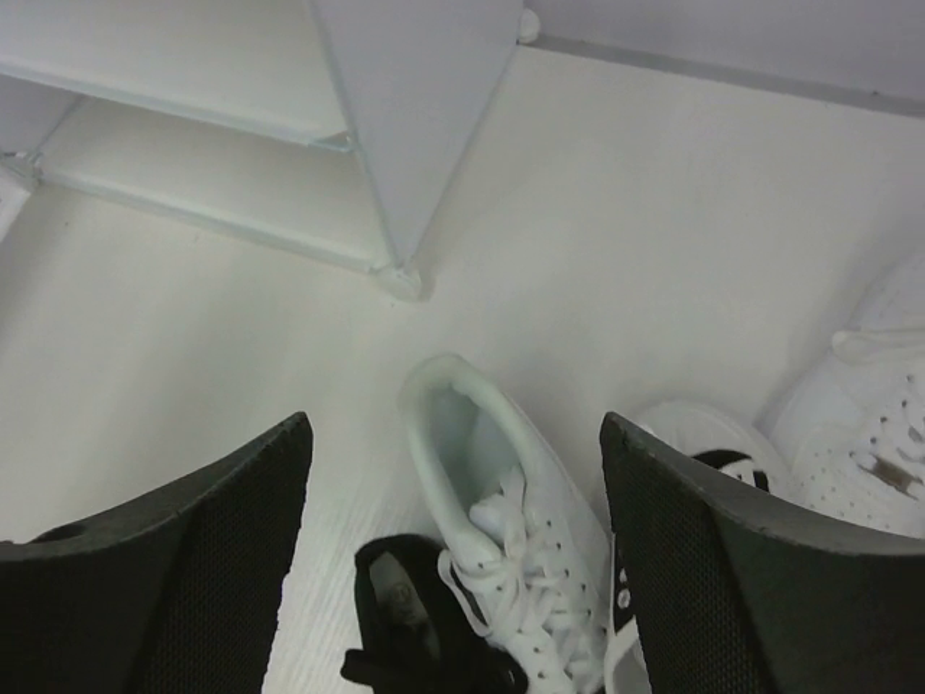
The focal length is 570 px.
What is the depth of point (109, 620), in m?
0.063
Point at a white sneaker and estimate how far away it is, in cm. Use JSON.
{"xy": [525, 564], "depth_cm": 27.4}
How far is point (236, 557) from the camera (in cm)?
9.7
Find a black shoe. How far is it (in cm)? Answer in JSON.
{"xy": [422, 649], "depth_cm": 31.4}
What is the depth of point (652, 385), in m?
0.403
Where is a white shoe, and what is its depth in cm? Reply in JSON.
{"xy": [849, 427], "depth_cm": 32.0}
